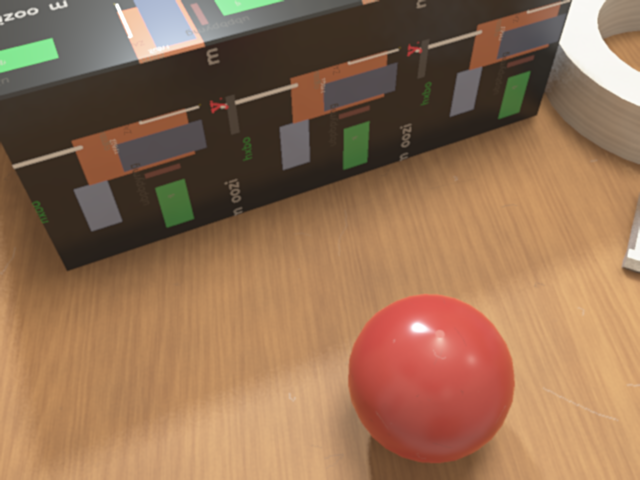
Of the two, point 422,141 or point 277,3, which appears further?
point 422,141

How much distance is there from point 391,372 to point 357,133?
10.2cm

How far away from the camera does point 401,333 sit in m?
0.16

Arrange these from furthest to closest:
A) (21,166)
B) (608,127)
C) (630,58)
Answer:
(630,58)
(608,127)
(21,166)

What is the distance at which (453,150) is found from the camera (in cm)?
26.0

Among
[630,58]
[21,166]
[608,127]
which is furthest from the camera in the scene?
[630,58]

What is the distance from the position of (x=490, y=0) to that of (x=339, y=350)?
0.12m

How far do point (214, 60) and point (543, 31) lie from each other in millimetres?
120

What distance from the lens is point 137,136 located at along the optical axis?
0.647ft

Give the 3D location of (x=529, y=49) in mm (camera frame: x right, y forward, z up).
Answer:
(74, 240, 68)

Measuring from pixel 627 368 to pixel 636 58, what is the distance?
0.16m

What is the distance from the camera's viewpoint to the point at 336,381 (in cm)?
20.0

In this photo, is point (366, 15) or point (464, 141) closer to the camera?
point (366, 15)

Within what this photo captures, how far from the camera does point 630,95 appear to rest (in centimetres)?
24.2

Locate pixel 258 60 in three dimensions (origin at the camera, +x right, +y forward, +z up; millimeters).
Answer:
(-18, 195, 52)

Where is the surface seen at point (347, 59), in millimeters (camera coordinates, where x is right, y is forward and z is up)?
(8, 209, 56)

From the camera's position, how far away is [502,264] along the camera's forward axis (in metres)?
0.23

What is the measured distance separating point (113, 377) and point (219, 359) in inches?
1.24

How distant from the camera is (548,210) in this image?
0.24m

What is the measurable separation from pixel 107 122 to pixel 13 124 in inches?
0.95

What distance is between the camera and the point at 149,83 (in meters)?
0.19

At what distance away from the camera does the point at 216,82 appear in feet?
0.64

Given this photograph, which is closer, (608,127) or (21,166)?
(21,166)
